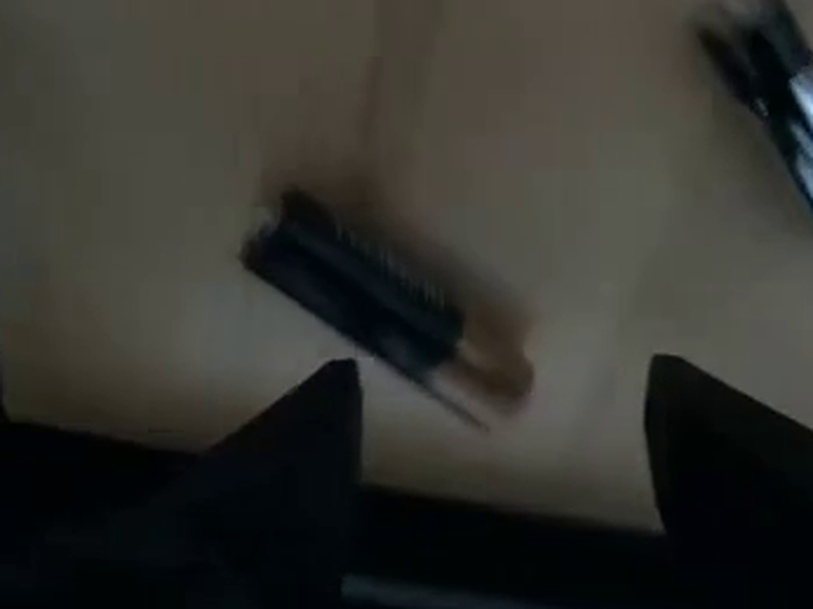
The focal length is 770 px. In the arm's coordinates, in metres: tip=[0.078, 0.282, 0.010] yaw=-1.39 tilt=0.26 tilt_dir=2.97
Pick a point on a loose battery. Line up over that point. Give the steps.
Loose battery: pixel (384, 309)
Going straight down, the gripper lands at: (493, 329)
Error right in the picture ≈ -0.017 m
Error up in the picture ≈ 0.005 m
Picture right, in the arm's axes = (cos(yaw), sin(yaw)) = (cos(-1.39), sin(-1.39)) = (0.180, -0.984)
Picture up, in the arm's axes = (-sin(yaw), cos(yaw)) = (0.984, 0.180)
Move = error right × picture right + error up × picture up = -0.017 × (0.180, -0.984) + 0.005 × (0.984, 0.180) = (0.002, 0.018) m
Goal = tip + move = (0.078, 0.282) + (0.002, 0.018) = (0.080, 0.300) m
Length of the move = √(0.002² + 0.018²) = 0.018 m
Lined up to begin with (within 0.02 m)? 0.018 < 0.02, so yes
